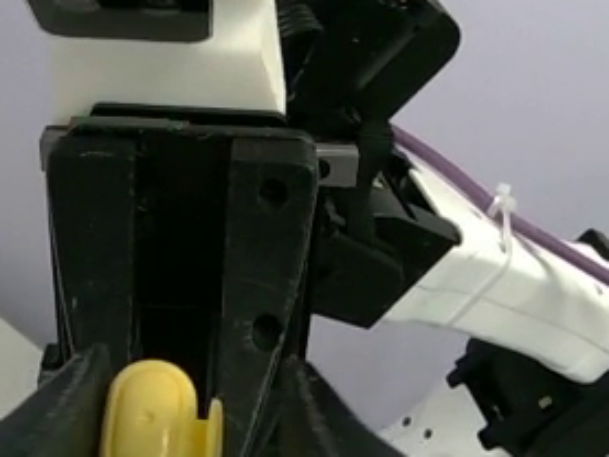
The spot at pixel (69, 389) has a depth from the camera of 11.8 cm.
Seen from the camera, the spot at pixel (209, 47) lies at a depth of 21.0 cm.
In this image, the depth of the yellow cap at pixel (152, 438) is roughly 12.6 cm.
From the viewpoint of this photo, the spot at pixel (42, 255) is 81.6 cm away.
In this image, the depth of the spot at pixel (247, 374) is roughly 20.3 cm.
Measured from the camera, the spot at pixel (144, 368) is 13.3 cm away.
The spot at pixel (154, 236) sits 21.9 cm from the camera.
